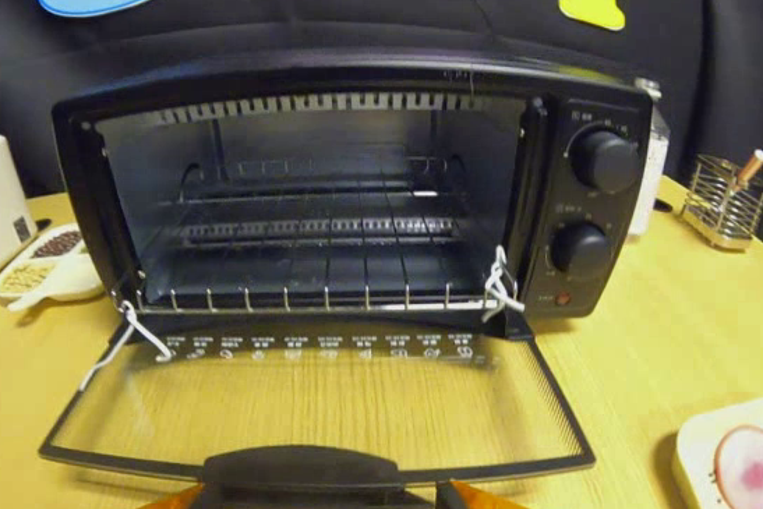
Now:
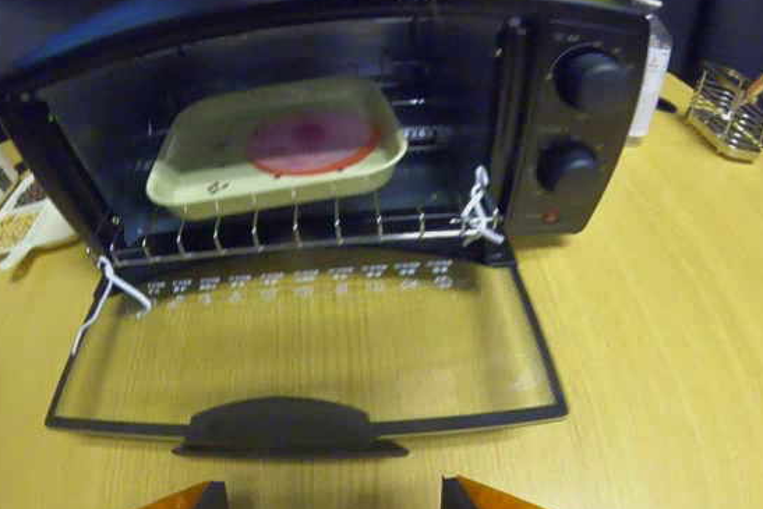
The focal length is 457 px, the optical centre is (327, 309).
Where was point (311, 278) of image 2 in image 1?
[335, 344]
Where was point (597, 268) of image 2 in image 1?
[605, 352]
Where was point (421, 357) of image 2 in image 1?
[439, 426]
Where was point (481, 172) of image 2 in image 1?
[500, 251]
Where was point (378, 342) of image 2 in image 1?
[396, 409]
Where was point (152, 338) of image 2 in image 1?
[163, 391]
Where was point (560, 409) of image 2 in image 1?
[585, 458]
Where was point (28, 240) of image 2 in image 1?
[41, 289]
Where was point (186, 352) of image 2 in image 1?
[196, 408]
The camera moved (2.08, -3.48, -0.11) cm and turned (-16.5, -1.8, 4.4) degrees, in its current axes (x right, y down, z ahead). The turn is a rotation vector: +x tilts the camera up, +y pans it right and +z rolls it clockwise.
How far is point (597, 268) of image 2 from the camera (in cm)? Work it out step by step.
Same point in image 1: (605, 352)
Lens distortion: too large to triangulate
Depth by eye ~ 27.6 cm
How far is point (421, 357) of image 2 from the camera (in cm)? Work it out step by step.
Same point in image 1: (439, 426)
Lens distortion: too large to triangulate
Depth by eye ~ 25.8 cm
